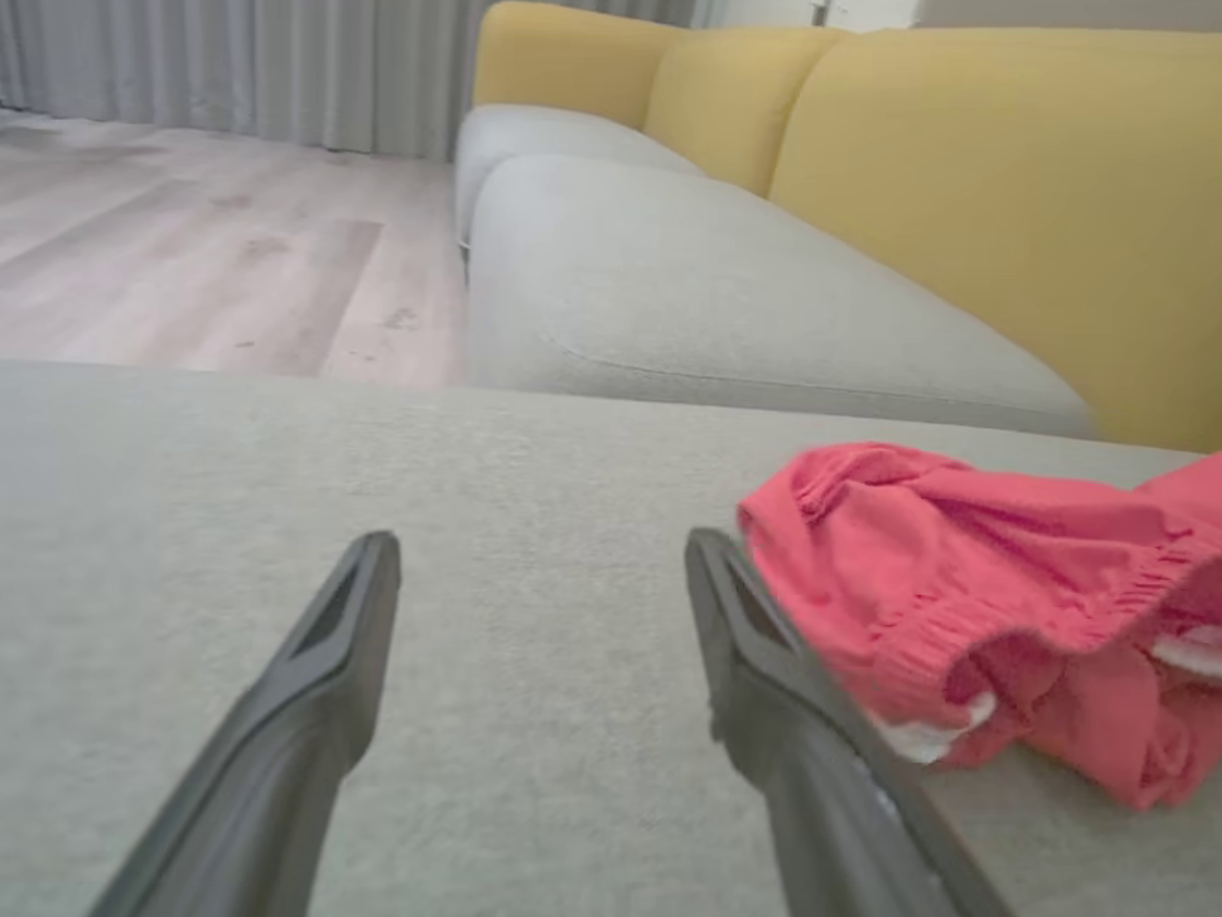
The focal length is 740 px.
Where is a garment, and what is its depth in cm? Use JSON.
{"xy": [1167, 588], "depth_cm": 18.3}
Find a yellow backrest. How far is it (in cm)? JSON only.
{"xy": [1192, 206], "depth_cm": 65.1}
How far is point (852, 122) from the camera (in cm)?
126.6
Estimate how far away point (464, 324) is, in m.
1.588
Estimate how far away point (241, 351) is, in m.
1.318
